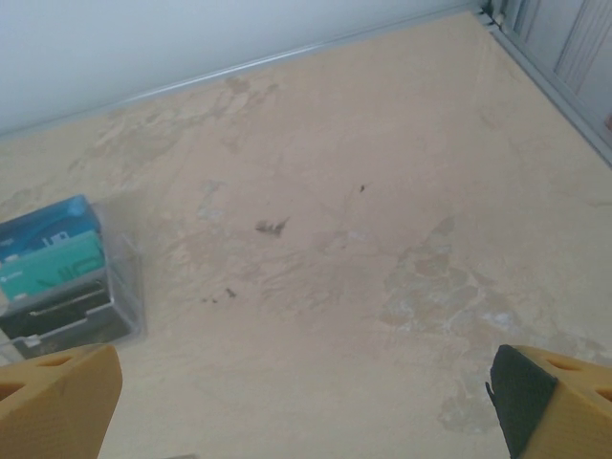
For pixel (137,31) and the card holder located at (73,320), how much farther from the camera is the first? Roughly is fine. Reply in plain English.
About 9 inches further away.

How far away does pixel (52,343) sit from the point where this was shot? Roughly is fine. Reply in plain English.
Looks like 12 inches.

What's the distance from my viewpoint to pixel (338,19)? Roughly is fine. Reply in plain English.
I'd estimate 23 inches.

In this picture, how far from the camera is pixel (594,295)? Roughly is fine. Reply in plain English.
I'd estimate 11 inches.

